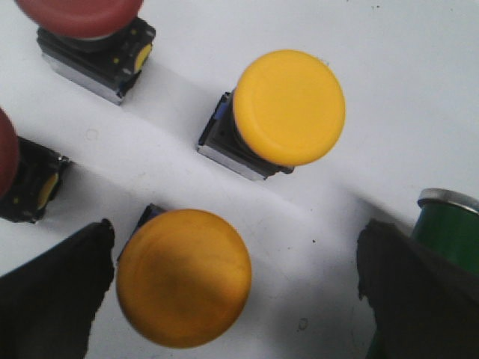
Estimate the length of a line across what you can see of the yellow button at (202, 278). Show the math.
Physical span ≈ 3.8 cm
Edges: (117, 278), (251, 278)
Span in pixels = 251 - 117 = 134 px
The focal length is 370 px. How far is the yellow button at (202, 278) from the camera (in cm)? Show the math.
Distance = focal length · physical span / span in pixels = 370 · 3.8 / 134 = 10.5 cm
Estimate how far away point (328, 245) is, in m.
0.197
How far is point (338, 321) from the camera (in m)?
0.193
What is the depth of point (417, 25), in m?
0.230
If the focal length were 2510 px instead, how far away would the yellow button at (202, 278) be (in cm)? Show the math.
Distance = focal length · physical span / span in pixels = 2510 · 3.8 / 134 = 71.2 cm
